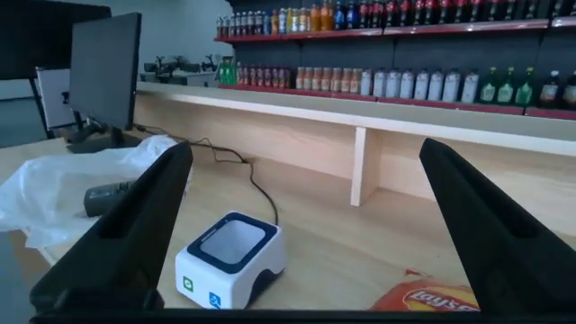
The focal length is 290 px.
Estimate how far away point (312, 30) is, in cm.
214.4
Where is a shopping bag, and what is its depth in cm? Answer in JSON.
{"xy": [54, 193], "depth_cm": 53.4}
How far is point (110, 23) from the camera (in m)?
0.818
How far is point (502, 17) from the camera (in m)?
1.601
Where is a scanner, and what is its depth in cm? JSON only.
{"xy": [229, 270], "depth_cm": 32.6}
